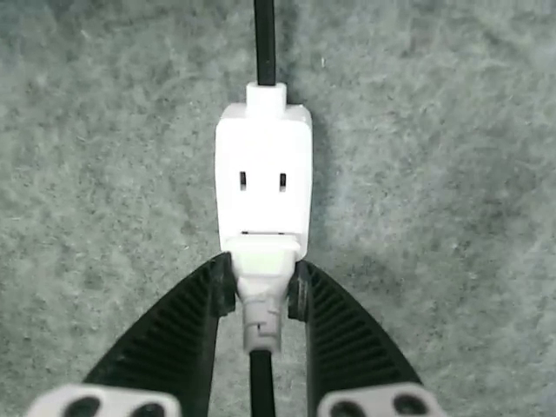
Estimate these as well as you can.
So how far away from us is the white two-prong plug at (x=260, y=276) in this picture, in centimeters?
12.1
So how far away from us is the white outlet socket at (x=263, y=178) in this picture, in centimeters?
11.4
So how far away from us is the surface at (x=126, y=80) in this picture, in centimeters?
12.7
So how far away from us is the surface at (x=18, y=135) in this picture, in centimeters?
14.0
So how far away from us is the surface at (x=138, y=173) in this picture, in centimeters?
14.2
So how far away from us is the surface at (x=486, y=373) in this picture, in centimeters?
17.2
